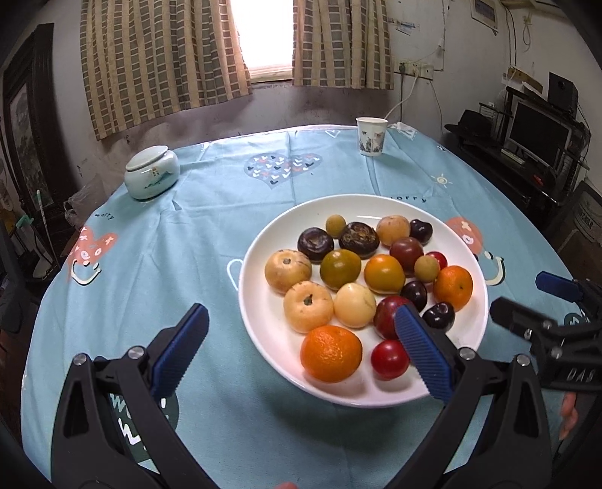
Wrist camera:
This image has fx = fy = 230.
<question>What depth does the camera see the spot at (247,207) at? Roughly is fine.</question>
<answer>36 centimeters, roughly.</answer>
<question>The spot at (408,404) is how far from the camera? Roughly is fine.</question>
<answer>Roughly 14 centimeters.</answer>
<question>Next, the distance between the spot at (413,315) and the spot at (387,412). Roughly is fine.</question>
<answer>roughly 12 centimeters</answer>
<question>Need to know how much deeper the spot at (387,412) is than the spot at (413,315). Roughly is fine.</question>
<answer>Around 5 centimeters deeper.</answer>
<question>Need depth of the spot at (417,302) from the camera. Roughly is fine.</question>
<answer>Depth: 19 centimeters.</answer>
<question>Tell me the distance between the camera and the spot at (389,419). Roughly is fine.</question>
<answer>The depth is 13 centimeters.</answer>
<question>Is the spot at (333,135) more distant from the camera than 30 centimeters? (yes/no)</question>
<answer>yes</answer>
